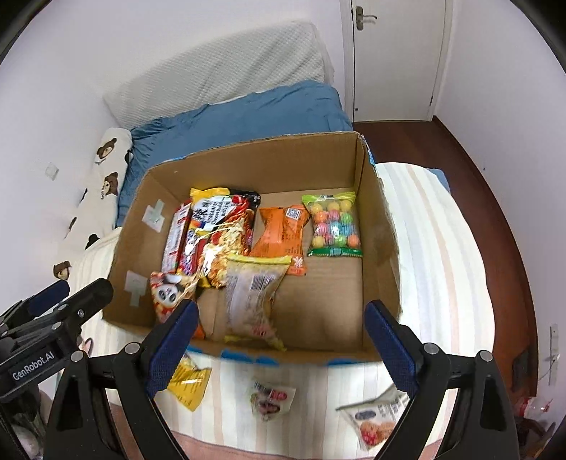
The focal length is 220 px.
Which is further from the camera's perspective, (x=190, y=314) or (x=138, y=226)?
(x=138, y=226)

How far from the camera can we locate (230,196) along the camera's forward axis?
0.34 metres

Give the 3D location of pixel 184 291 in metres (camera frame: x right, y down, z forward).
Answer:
(-0.127, 0.077, 0.257)

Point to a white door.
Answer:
(390, 50)

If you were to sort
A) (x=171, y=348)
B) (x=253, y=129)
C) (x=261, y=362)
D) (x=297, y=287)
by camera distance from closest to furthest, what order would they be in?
(x=171, y=348) → (x=261, y=362) → (x=297, y=287) → (x=253, y=129)

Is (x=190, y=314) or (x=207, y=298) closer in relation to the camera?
(x=190, y=314)

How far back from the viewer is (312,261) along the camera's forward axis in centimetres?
29.2

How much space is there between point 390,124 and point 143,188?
6.307 ft

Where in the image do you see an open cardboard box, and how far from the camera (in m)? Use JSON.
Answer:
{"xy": [254, 165], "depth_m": 0.309}

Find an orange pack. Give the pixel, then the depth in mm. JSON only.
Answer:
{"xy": [282, 233], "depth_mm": 289}

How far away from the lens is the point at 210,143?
1.05m

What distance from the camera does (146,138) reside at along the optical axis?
1.20 m

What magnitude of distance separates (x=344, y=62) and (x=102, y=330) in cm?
181.7

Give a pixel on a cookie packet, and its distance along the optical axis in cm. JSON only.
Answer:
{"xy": [379, 417], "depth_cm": 17.6}

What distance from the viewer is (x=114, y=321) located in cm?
21.5

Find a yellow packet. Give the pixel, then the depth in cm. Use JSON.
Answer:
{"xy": [189, 384], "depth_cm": 22.8}

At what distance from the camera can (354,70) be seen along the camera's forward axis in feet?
4.08

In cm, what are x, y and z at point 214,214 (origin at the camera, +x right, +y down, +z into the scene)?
(-10.1, -2.4, 32.1)

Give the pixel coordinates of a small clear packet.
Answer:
(270, 397)

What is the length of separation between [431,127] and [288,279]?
6.897 feet

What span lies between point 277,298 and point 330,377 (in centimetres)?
12.5

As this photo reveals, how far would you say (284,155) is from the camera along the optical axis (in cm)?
28.9

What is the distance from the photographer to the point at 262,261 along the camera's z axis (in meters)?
0.27
